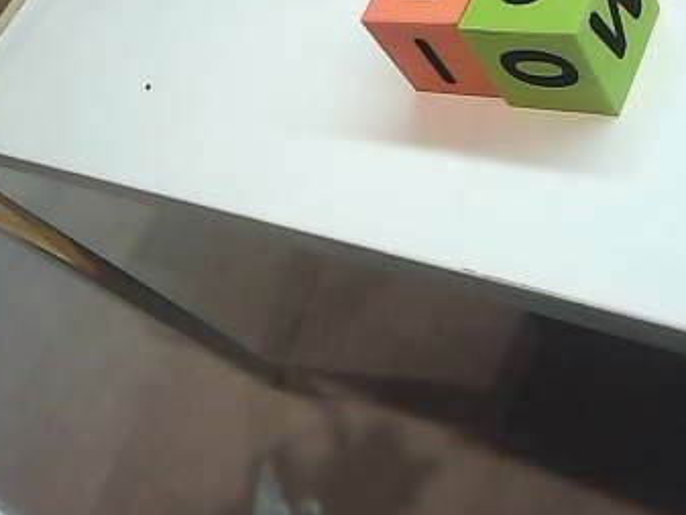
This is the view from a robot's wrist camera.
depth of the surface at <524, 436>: 110.1 centimeters.
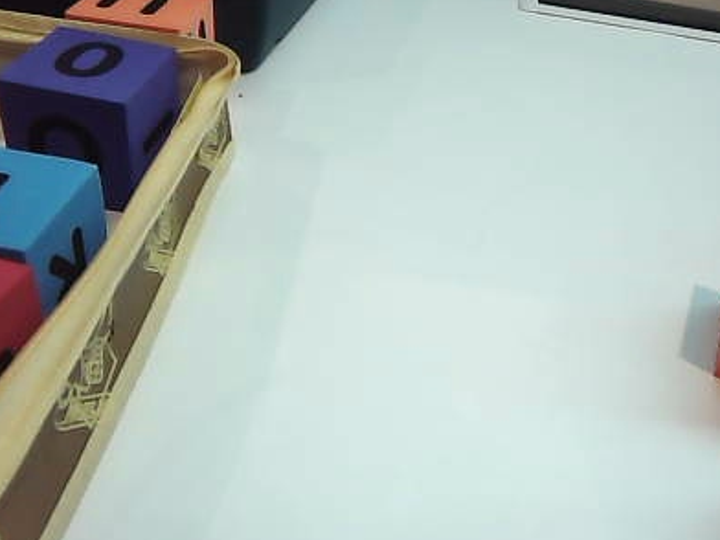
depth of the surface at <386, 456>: 26.0 centimeters.
